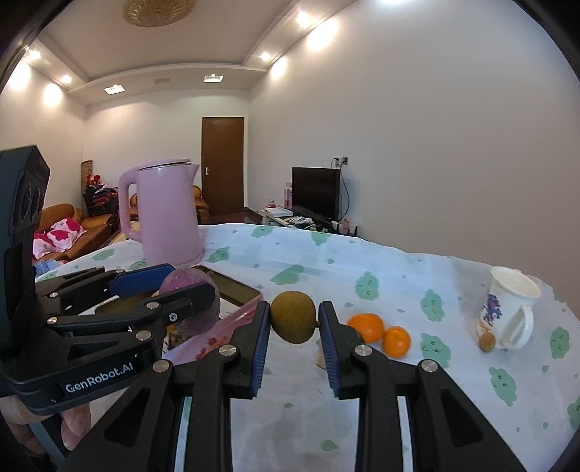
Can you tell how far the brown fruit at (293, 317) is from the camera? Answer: 4.2 in
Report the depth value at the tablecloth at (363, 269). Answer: 15.4 in
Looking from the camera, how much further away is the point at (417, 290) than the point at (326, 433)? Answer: 7.7 in
